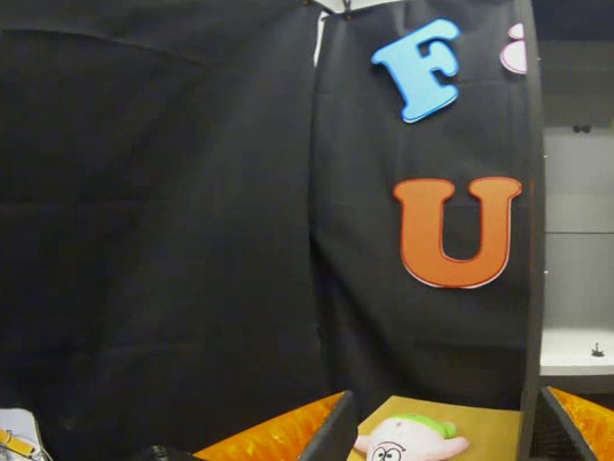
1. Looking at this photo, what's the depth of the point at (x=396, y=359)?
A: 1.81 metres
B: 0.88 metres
B
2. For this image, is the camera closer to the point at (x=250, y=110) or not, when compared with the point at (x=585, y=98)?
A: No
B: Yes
A
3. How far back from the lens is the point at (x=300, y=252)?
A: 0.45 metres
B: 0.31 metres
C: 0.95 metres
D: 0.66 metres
C
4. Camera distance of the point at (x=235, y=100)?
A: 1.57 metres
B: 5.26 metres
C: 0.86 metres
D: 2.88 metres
C
